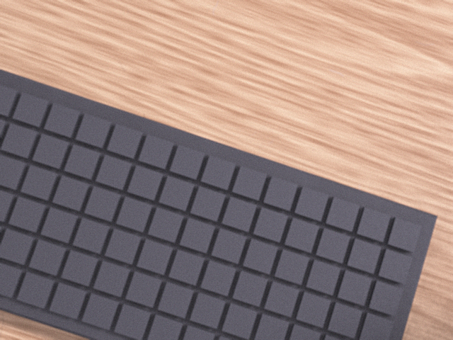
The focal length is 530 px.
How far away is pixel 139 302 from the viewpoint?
0.969ft

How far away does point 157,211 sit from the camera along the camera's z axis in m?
0.300

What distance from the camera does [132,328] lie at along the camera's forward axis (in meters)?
0.294

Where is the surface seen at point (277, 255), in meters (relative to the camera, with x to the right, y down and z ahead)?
(0.030, 0.049, 0.304)

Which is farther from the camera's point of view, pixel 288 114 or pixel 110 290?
pixel 288 114

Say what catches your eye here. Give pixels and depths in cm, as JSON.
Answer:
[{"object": "keyboard", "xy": [187, 233], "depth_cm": 30.0}]

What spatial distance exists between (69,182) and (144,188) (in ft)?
0.141

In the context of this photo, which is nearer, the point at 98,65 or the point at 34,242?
the point at 34,242

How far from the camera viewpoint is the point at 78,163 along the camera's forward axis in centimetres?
30.1

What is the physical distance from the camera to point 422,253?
12.11 inches

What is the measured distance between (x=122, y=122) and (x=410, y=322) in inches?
8.24

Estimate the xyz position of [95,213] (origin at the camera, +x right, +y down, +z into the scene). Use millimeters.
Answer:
(-75, 25, 299)

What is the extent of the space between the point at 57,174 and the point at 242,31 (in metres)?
0.142

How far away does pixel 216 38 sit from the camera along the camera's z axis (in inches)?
12.94

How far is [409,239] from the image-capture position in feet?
1.001

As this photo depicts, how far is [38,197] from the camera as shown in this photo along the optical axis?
0.298 m

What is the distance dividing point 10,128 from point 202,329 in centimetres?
15.8
